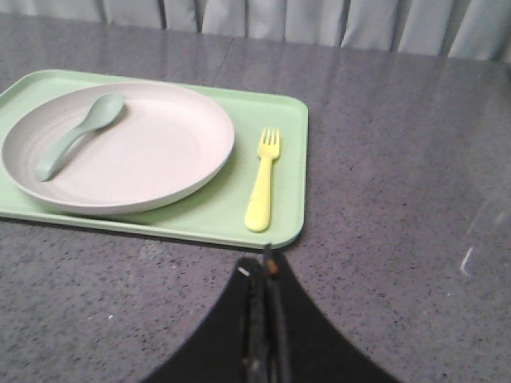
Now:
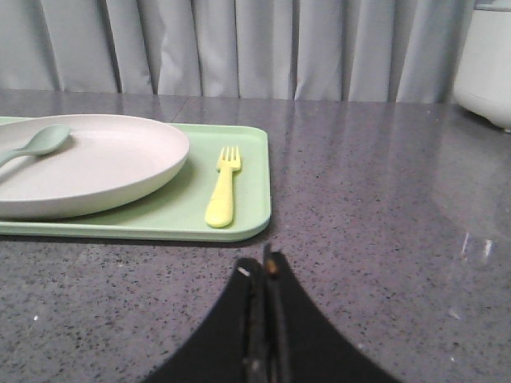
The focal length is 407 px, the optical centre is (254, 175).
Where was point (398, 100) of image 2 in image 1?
[451, 55]
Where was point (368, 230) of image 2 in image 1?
[390, 242]
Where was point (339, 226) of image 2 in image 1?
[363, 235]
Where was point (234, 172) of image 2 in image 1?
[273, 160]
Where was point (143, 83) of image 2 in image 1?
[188, 19]
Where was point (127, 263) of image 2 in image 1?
[179, 264]
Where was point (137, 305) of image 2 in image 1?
[188, 311]
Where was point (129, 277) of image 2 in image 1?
[181, 280]
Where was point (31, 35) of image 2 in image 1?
out of view
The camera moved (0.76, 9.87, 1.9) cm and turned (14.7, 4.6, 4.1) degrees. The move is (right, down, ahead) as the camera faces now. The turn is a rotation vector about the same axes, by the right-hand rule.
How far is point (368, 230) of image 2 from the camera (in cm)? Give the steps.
In image 1: (390, 242)
Lens distortion: small
Corrected for the turn = (390, 242) rotated by (-14.7, -4.6, -4.1) degrees = (372, 344)
Parallax in y = 344 - 230 = 114 px
Pixels from centre = 344 - 175 = 169 px
Depth = (focal length * move down - pixels from centre * move ahead) / parallax = (407 * 9.87 - 169 * 1.9) / 114 = (4017.09 - 321.1) / 114 = 3695.99 / 114 = 32.4 cm
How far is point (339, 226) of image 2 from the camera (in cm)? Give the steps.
In image 1: (363, 235)
Lens distortion: small
Corrected for the turn = (363, 235) rotated by (-14.7, -4.6, -4.1) degrees = (343, 339)
Parallax in y = 339 - 226 = 113 px
Pixels from centre = 339 - 175 = 164 px
Depth = (focal length * move down - pixels from centre * move ahead) / parallax = (407 * 9.87 - 164 * 1.9) / 113 = (4017.09 - 311.6) / 113 = 3705.49 / 113 = 32.8 cm
